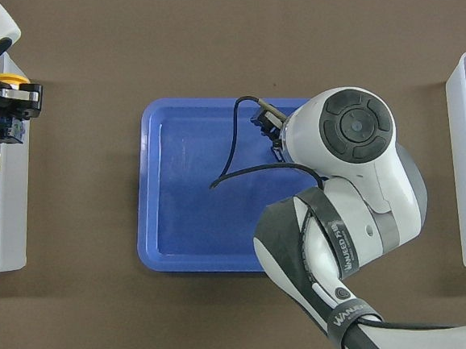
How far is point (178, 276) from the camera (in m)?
0.86
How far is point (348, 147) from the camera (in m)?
0.51
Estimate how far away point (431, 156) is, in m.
0.89
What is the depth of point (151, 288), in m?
0.86
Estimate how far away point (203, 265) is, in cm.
84.1
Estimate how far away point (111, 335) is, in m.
0.85
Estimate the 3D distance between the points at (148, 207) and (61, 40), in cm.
31.7
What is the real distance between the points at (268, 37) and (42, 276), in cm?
52.6
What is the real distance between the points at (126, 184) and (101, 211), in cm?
5.7
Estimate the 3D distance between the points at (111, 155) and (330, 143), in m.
0.49
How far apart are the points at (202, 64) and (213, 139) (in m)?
0.13
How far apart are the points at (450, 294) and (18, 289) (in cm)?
66.7
